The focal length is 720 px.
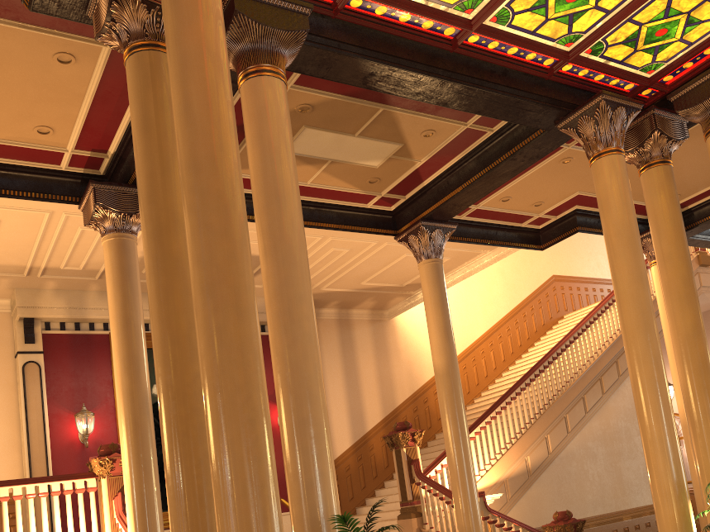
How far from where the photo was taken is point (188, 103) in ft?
14.2

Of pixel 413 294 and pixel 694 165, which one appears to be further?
pixel 413 294

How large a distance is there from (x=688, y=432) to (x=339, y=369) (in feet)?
22.7

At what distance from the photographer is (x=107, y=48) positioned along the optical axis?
21.5 feet

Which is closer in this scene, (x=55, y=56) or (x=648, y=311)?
(x=55, y=56)

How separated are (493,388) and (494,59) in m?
10.3

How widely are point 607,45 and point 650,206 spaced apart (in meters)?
1.81

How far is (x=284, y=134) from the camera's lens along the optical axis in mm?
5593

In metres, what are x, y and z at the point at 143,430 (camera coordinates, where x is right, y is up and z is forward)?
(-2.18, -1.70, 7.39)

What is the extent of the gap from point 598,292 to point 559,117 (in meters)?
13.0

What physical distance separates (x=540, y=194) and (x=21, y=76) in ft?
22.5

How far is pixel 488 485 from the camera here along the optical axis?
434 inches

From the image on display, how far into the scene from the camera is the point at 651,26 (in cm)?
727

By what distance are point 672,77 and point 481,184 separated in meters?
2.42

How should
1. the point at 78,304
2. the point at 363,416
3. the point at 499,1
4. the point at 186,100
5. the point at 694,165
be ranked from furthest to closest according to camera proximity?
the point at 363,416, the point at 78,304, the point at 694,165, the point at 499,1, the point at 186,100

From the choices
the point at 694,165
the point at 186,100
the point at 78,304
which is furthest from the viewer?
the point at 78,304

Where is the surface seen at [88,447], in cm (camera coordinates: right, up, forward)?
(-435, -296, 1169)

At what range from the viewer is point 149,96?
5.15 meters

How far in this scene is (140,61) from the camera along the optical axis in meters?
5.24

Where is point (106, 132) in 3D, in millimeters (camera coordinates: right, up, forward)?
(-2516, 1298, 7774)

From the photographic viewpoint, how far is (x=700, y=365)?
24.3 feet

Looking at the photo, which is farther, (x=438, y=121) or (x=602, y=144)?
(x=438, y=121)

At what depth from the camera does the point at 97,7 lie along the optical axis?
5507 millimetres
